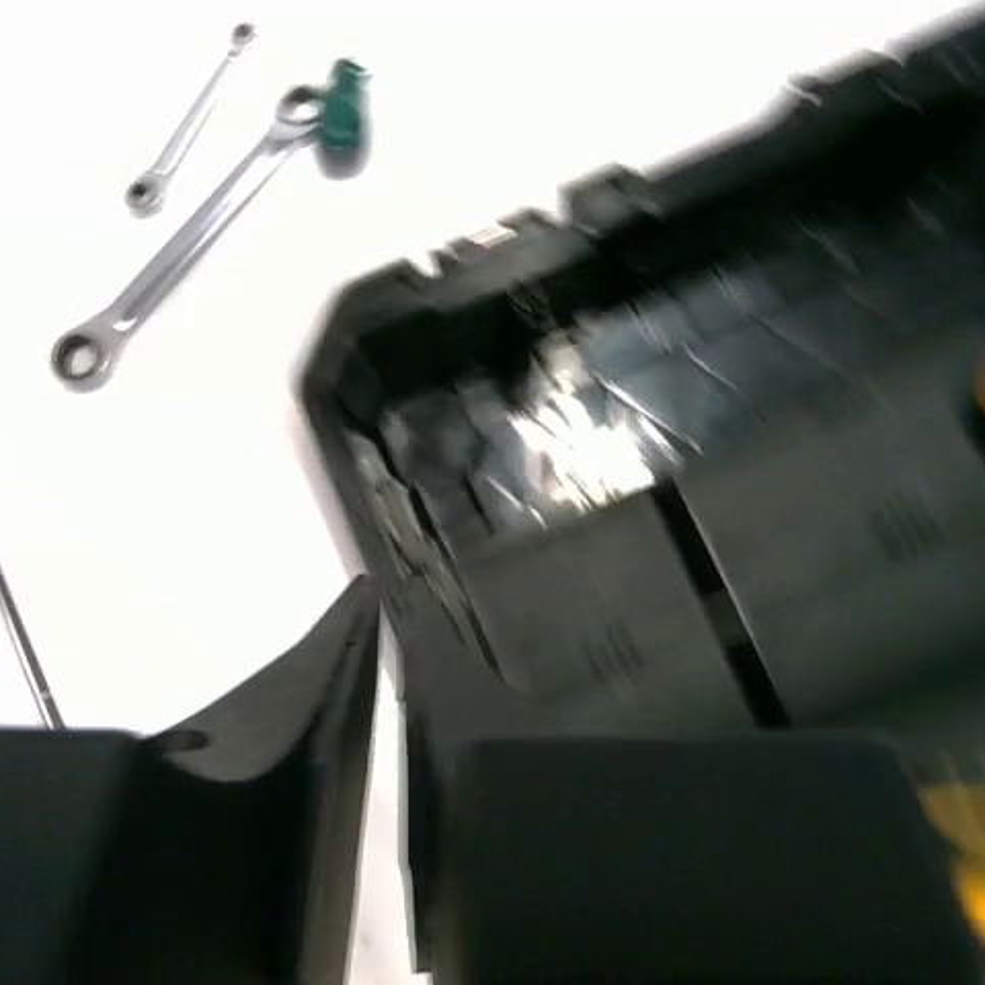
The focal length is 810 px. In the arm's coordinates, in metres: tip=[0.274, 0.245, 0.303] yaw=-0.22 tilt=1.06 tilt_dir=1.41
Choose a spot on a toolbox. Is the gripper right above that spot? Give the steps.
Toolbox: at (708, 555)
Spot straight below the gripper: (470, 624)
Error right in the image ≈ 0.092 m
Error up in the image ≈ 0.022 m
Image right, in the arm's axes = (cos(yaw), sin(yaw)) = (cos(-0.22), sin(-0.22)) = (0.976, -0.218)
Image up, in the arm's axes = (-sin(yaw), cos(yaw)) = (0.218, 0.976)
Move = error right × image right + error up × image up = 0.092 × (0.976, -0.218) + 0.022 × (0.218, 0.976) = (0.095, 0.001) m
Target = tip + move = (0.274, 0.245) + (0.095, 0.001) = (0.369, 0.246) m
Length of the move = √(0.095² + 0.001²) = 0.095 m
Lined up (within 0.02 m)? 0.095 ≥ 0.02, so no
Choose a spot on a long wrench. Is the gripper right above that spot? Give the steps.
Long wrench: at (85, 353)
Spot straight below the gripper: (470, 624)
Error right in the image ≈ -0.229 m
Error up in the image ≈ 0.156 m
Image right, in the arm's axes = (cos(yaw), sin(yaw)) = (cos(-0.22), sin(-0.22)) = (0.976, -0.218)
Image up, in the arm's axes = (-sin(yaw), cos(yaw)) = (0.218, 0.976)
Move = error right × image right + error up × image up = -0.229 × (0.976, -0.218) + 0.156 × (0.218, 0.976) = (-0.189, 0.202) m
Target = tip + move = (0.274, 0.245) + (-0.189, 0.202) = (0.085, 0.447) m
Length of the move = √((-0.189)² + 0.202²) = 0.277 m
Lined up (within 0.02 m)? 0.277 ≥ 0.02, so no
